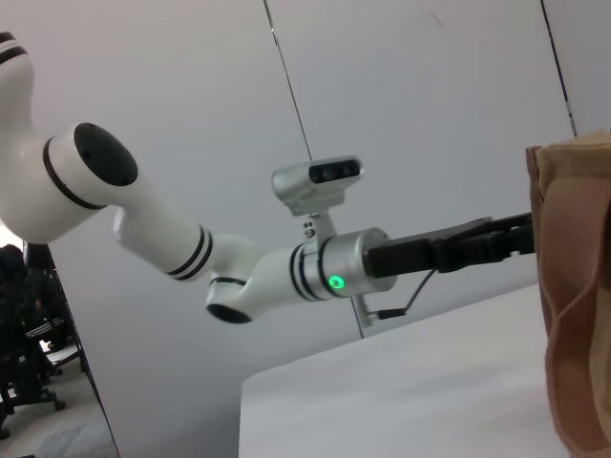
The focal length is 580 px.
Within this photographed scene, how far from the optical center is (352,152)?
0.896 m

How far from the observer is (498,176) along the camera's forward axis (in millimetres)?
913

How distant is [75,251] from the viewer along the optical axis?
0.845 metres

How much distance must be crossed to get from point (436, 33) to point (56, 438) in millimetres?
2719

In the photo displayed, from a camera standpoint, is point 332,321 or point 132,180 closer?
point 132,180

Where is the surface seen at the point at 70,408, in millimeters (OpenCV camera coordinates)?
(-1330, 984, 3215)

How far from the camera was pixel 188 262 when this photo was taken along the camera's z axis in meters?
0.583

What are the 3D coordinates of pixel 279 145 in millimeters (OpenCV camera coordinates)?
(-50, -130, 886)

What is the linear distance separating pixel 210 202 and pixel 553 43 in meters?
0.590

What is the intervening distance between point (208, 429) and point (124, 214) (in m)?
0.464

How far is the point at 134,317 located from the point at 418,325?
1.387 ft

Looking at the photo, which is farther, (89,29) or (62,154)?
(89,29)

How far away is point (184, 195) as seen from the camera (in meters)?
0.874

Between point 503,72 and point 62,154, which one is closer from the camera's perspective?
point 62,154

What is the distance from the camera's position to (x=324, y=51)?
2.897 ft

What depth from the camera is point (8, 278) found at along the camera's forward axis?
3.076m

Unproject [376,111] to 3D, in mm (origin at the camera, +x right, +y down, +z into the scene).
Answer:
(100, -185, 895)

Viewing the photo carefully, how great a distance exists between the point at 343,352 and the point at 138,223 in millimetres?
411

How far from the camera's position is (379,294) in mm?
899

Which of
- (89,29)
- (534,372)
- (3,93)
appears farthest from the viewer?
(89,29)

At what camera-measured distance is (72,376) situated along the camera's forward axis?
386.1 centimetres

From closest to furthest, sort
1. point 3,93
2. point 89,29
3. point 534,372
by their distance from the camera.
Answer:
point 3,93 → point 534,372 → point 89,29

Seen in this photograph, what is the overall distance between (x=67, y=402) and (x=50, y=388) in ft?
1.193
